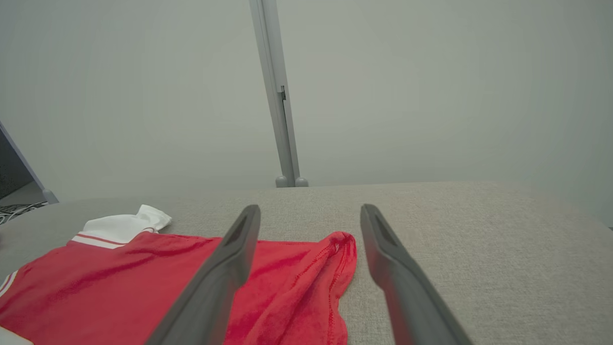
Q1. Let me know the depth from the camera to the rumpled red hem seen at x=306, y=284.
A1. 22.2 centimetres.

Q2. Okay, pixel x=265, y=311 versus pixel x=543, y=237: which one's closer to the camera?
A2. Pixel x=265, y=311.

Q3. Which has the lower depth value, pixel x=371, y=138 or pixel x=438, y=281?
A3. Pixel x=438, y=281.

